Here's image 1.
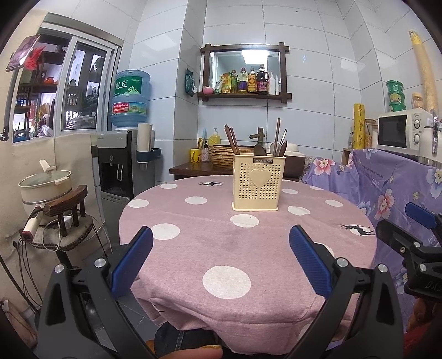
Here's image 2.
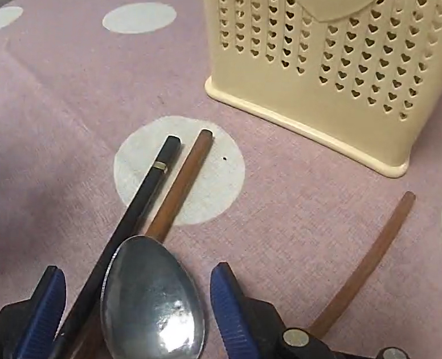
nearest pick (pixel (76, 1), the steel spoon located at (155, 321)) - The steel spoon located at (155, 321).
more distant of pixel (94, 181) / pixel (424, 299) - Pixel (94, 181).
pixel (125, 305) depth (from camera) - 116 millimetres.
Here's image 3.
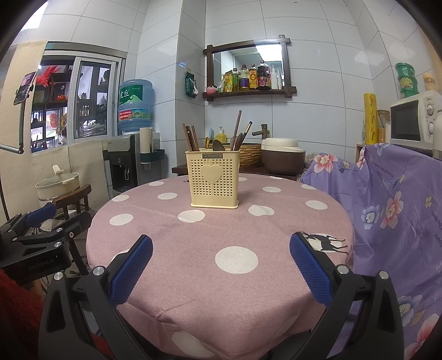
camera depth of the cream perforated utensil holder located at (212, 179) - 439 millimetres.
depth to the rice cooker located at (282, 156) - 780 millimetres.
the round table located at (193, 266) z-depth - 242 millimetres.
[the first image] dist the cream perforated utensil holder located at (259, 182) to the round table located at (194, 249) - 246 millimetres.
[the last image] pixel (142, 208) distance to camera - 458 millimetres.
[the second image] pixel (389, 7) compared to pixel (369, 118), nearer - Pixel (389, 7).
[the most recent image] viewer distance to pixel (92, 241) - 276 millimetres.
